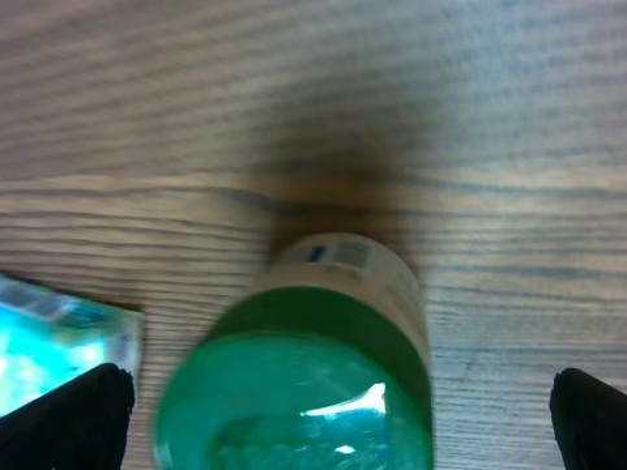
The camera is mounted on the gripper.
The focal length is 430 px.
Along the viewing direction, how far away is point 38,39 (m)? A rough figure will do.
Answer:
0.17
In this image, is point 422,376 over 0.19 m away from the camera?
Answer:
No.
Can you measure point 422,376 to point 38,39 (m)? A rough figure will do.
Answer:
0.19
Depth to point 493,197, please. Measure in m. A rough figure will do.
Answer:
0.15
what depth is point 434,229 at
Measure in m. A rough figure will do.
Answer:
0.16
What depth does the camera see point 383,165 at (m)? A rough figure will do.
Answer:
0.16
